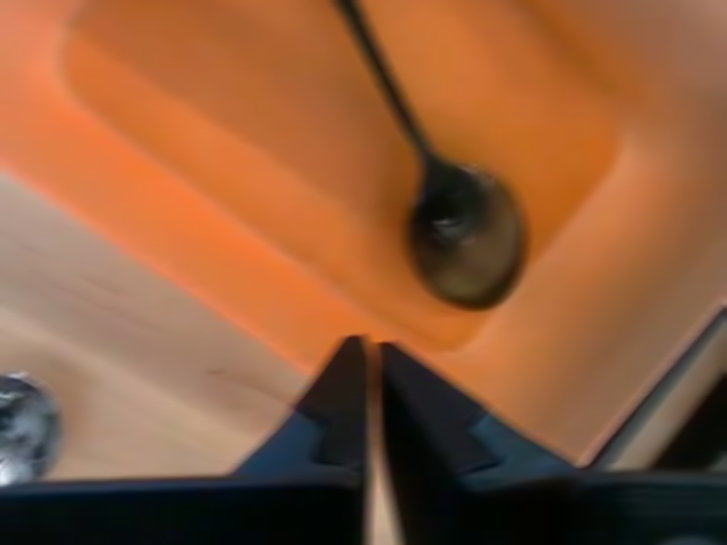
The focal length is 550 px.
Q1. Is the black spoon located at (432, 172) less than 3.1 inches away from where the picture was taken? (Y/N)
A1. N

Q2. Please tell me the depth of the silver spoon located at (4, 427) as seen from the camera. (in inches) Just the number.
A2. 6.6

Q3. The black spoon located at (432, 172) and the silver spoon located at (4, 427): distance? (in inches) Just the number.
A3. 6.3

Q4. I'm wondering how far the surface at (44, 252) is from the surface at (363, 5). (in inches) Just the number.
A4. 5.0

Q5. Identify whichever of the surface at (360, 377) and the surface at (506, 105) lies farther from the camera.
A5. surface at (506, 105)

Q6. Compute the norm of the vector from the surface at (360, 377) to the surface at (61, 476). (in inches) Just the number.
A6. 6.2

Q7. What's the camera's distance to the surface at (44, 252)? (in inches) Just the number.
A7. 6.7

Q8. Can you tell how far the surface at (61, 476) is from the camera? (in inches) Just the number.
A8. 7.4

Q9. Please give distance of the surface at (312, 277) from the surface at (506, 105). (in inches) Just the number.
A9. 3.4

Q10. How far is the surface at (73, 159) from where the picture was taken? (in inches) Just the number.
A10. 6.5

